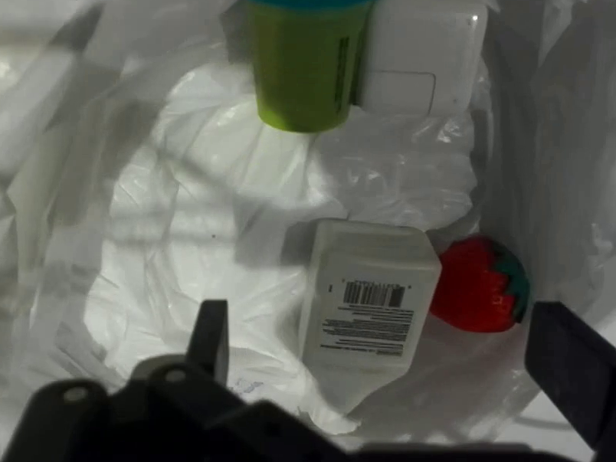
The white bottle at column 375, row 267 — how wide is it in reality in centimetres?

My estimate is 5.7cm.

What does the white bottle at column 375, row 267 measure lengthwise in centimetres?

9.8cm or so.

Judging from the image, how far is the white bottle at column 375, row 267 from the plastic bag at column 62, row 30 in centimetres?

I'd say 15.7cm.

